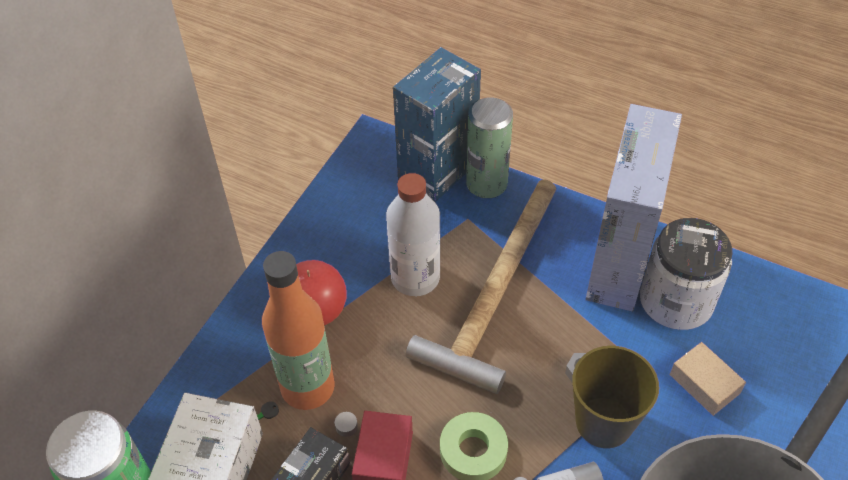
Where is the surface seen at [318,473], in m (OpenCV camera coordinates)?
(-0.106, 0.234, 0.973)

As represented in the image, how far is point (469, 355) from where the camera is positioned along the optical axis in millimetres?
1076

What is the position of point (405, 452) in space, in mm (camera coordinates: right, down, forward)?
(-19, 215, 983)

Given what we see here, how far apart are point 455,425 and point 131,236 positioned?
0.694m

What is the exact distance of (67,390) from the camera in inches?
58.13

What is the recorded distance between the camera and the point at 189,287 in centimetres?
170.5

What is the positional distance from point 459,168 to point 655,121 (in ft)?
0.918

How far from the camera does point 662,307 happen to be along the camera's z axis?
109.1 cm

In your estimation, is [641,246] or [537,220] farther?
[537,220]

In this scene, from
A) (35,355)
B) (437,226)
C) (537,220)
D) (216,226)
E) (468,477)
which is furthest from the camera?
(216,226)

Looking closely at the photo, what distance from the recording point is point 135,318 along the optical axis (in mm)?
1580

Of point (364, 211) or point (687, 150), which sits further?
point (687, 150)

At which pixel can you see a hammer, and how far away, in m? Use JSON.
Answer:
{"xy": [485, 305], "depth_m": 1.108}

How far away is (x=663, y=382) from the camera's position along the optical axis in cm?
107.6

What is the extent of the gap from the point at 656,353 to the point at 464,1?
1.584m

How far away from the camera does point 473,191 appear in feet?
4.043

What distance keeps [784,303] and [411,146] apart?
1.566 ft

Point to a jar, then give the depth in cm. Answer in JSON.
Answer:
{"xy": [94, 450], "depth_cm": 88.4}

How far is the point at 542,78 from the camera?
2316 mm
